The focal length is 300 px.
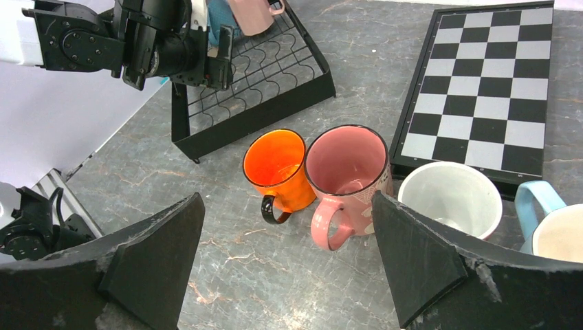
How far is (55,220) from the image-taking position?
0.548 meters

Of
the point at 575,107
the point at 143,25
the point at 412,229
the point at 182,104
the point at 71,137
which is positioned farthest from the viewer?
the point at 71,137

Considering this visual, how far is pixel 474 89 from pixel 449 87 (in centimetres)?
3.0

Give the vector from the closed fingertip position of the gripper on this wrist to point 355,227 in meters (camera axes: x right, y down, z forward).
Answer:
(0.078, 0.055, 0.194)

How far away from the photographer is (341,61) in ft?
1.861

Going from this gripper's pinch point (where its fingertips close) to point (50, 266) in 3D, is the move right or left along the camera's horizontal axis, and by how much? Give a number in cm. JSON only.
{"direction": "left", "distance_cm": 4.6}

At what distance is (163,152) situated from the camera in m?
0.602

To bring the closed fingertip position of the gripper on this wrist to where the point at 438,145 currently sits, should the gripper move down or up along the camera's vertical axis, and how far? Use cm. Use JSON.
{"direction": "up", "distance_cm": 4.2}

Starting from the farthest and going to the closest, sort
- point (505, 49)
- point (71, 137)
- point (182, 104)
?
1. point (71, 137)
2. point (182, 104)
3. point (505, 49)

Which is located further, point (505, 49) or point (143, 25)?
point (505, 49)

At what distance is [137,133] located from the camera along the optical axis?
2.196 feet

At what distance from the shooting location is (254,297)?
0.377 meters

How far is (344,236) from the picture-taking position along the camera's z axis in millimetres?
316

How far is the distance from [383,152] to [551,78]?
0.989 feet

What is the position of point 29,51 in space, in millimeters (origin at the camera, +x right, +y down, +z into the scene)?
(-262, -115, 297)

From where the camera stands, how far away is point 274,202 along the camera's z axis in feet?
1.282

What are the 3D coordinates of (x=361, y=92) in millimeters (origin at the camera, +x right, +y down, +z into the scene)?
(121, -125, 506)

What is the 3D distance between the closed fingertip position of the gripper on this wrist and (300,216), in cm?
27.5

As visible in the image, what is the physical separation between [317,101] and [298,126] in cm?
5.4

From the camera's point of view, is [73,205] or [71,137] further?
[71,137]

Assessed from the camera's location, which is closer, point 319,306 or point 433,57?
point 319,306

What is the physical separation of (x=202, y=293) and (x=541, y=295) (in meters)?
0.417

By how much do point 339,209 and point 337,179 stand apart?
0.089 m

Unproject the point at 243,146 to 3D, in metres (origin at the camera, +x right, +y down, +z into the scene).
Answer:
(-0.082, -0.034, 0.530)

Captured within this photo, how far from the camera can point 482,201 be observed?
272mm

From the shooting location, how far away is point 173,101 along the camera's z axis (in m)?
0.571

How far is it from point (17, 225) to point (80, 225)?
0.523 feet
